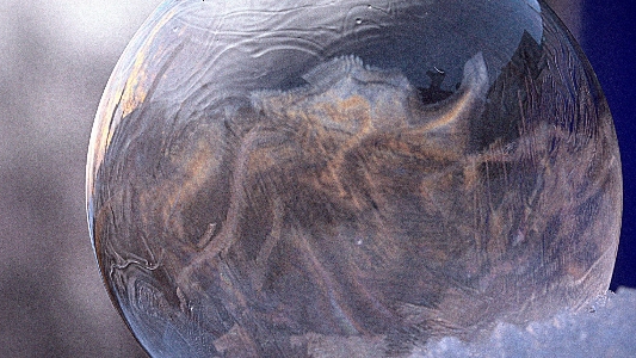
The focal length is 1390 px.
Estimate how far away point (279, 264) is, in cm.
12.8
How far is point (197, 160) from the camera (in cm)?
12.9
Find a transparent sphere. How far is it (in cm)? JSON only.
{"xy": [345, 165], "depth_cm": 12.7}
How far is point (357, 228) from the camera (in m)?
0.127
